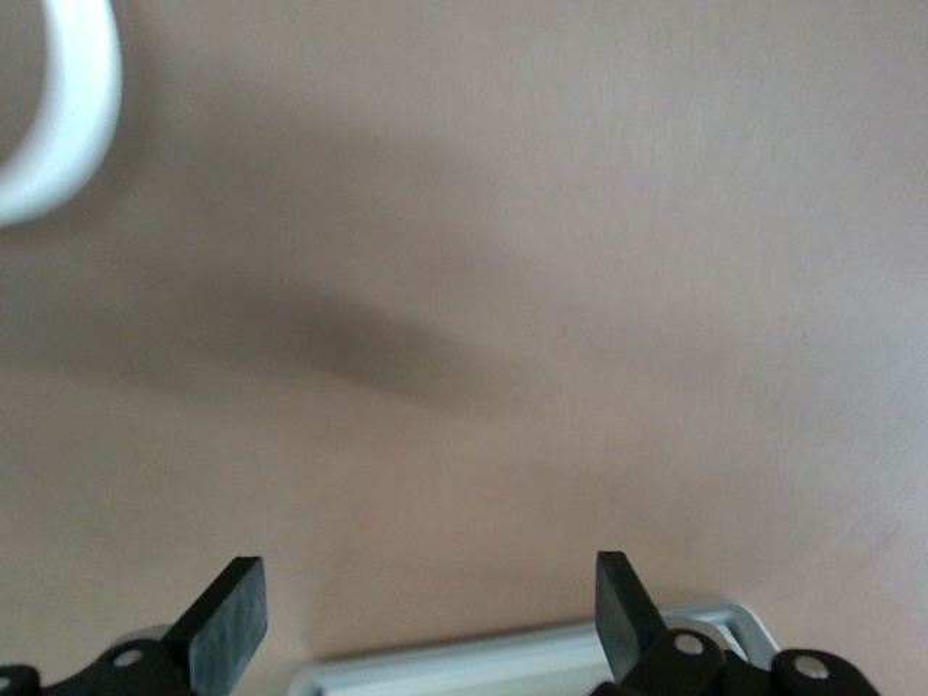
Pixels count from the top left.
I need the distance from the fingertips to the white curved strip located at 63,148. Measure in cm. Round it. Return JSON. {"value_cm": 21}
